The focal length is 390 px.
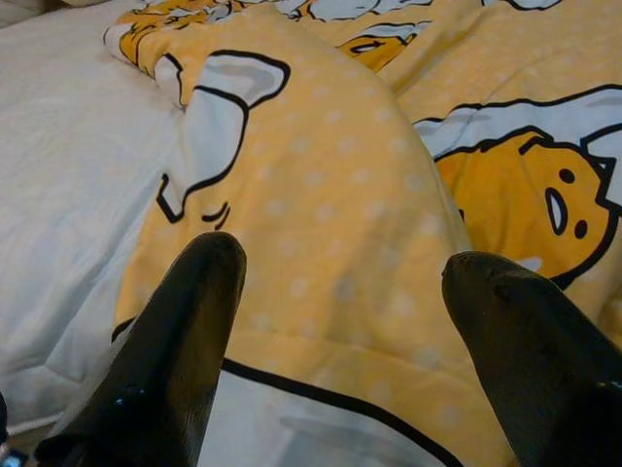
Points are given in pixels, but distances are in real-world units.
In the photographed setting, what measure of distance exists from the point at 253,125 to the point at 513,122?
18.9 cm

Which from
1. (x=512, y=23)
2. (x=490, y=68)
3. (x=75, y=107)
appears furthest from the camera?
(x=75, y=107)

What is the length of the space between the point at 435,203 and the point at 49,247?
279 millimetres

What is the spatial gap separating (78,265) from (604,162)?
0.367 metres

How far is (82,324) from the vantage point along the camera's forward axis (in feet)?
0.875

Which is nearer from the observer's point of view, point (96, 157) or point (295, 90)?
point (295, 90)

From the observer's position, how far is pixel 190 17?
2.238 ft

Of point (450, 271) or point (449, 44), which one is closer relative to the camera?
point (450, 271)

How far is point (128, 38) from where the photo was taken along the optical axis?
54.0 cm

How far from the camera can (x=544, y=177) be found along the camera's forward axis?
0.856 ft

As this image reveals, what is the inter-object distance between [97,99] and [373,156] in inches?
16.40

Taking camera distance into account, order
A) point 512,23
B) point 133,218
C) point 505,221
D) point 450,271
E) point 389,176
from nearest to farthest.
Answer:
point 450,271 → point 389,176 → point 505,221 → point 133,218 → point 512,23

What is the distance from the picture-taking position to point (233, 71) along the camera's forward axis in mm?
315

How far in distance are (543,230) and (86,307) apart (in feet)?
1.008

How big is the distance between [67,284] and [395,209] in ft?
0.755

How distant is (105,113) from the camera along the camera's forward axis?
45.2 centimetres

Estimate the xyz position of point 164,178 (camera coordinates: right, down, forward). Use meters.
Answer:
(-0.111, -0.039, 0.299)

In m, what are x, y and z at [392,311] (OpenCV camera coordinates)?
(0.039, 0.040, 0.191)

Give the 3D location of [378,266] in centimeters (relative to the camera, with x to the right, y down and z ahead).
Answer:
(3.4, 1.8, 20.1)

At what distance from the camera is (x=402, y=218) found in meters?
0.209

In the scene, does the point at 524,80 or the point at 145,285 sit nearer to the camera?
the point at 145,285

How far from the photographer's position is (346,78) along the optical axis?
0.281 m

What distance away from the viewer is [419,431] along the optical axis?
0.588 feet
